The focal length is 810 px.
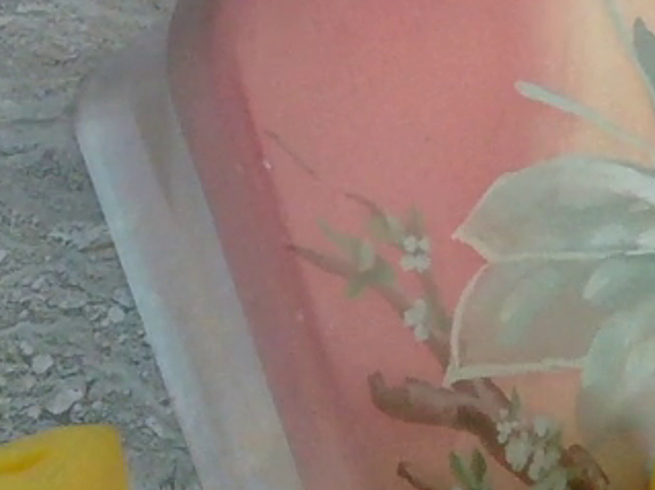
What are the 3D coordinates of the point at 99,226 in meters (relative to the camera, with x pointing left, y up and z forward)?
(0.041, 0.004, 0.147)

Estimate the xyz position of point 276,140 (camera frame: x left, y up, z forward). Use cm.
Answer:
(0.5, 1.0, 7.3)

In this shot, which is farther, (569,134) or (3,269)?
(3,269)

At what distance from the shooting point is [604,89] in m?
0.087

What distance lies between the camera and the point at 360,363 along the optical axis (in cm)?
7.8

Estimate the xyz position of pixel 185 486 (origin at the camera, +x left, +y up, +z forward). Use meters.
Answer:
(0.026, -0.045, 0.158)

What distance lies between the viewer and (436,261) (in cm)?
8.0

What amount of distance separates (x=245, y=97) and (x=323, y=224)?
14 millimetres

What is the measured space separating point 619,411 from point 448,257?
0.093 feet

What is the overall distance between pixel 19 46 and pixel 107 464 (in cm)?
8.0

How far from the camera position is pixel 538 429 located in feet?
0.279

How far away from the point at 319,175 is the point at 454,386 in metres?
0.025

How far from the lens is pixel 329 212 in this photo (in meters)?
0.075

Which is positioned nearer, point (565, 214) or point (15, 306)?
point (565, 214)

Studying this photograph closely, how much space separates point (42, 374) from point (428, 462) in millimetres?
87

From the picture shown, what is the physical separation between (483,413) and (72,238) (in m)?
0.089

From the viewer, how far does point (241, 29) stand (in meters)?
0.071

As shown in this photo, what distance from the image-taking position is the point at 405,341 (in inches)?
3.12

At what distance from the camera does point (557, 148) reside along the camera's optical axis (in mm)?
85

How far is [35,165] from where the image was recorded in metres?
0.142
